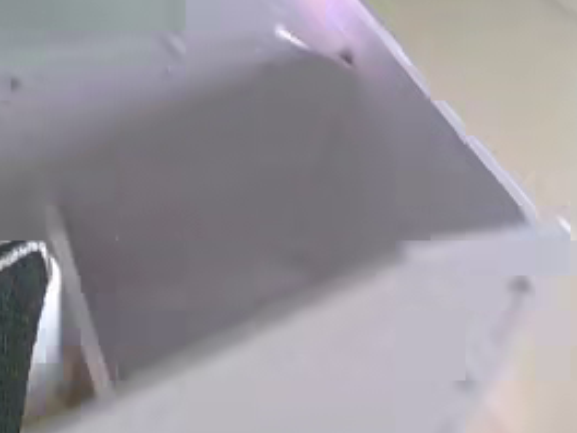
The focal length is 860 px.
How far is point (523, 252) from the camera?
24.5cm

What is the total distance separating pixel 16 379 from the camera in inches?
3.57

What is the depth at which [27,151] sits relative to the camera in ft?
0.935

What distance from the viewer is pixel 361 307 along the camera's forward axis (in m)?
0.228

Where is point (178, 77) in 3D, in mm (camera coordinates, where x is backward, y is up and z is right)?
(-293, 48, -38)

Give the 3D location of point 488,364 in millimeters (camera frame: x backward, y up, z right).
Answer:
(-278, -47, 64)

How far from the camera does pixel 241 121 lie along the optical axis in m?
0.321

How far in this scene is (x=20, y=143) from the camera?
0.281 metres

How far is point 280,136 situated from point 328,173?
0.025 metres

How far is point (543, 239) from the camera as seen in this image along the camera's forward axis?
245 mm

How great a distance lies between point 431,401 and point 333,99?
0.121m

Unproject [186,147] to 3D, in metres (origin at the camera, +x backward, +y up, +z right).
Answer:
(-0.317, 0.026, -0.038)

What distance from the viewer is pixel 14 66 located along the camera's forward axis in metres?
0.265

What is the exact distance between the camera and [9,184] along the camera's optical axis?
0.954 ft

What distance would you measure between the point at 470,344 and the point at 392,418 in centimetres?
3.6
